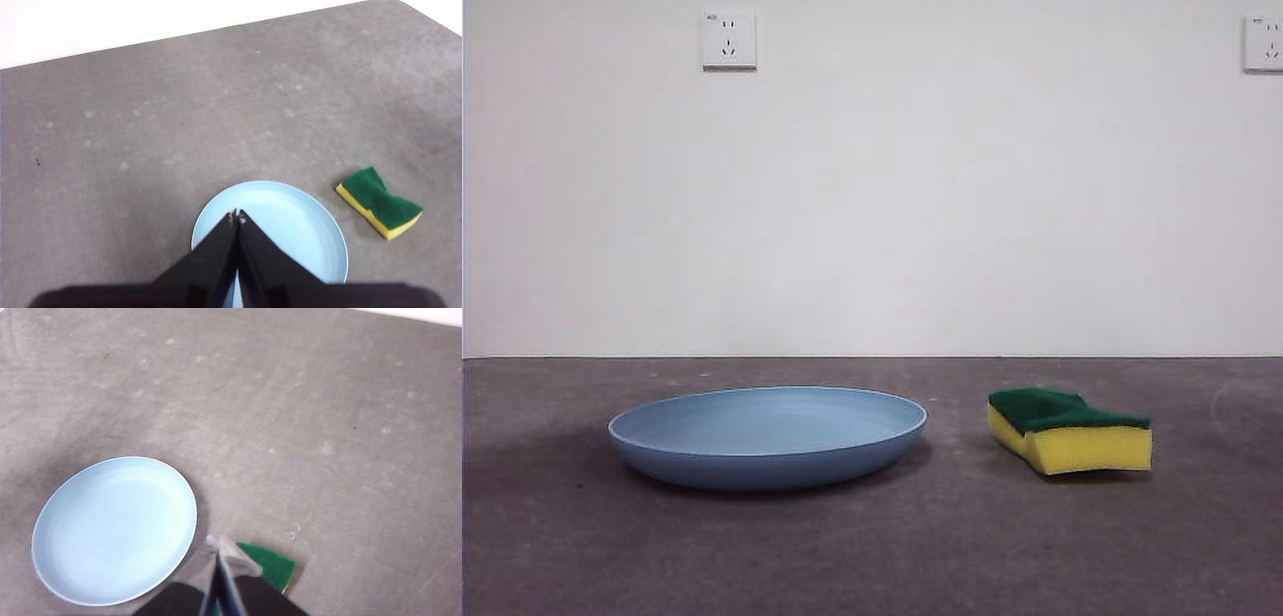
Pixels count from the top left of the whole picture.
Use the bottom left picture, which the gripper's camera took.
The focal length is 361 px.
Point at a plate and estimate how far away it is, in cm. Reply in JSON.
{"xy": [116, 529], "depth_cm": 45.3}
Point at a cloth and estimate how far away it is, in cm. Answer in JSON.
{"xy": [268, 569], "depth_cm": 37.5}
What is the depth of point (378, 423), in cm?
51.5
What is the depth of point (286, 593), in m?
0.39
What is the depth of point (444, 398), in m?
0.53
